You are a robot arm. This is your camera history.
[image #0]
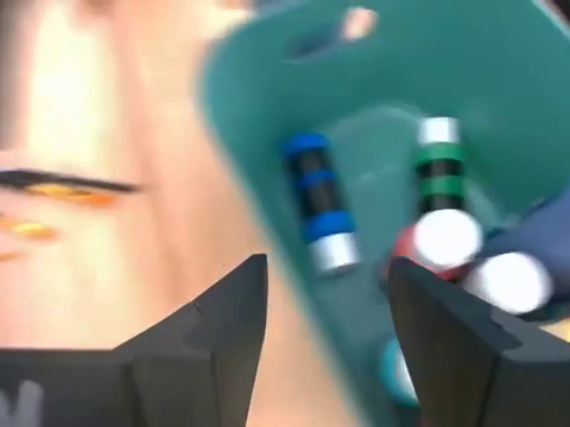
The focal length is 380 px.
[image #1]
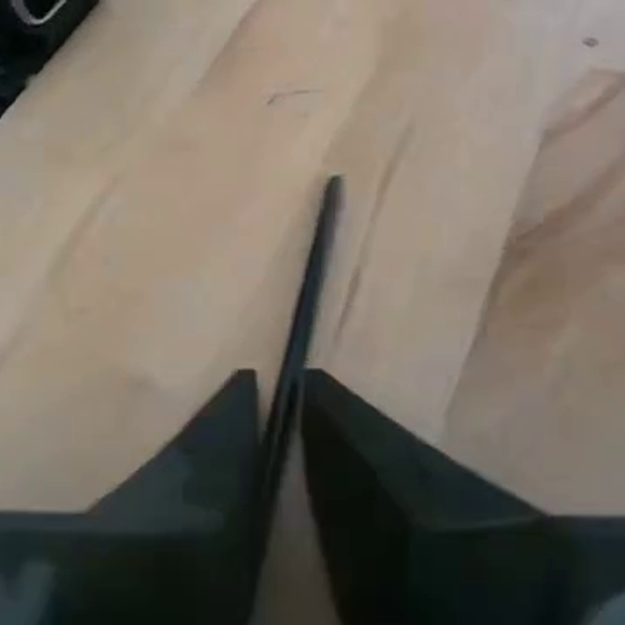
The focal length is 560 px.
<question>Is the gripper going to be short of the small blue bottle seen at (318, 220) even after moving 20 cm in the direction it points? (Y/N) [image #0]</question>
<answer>N</answer>
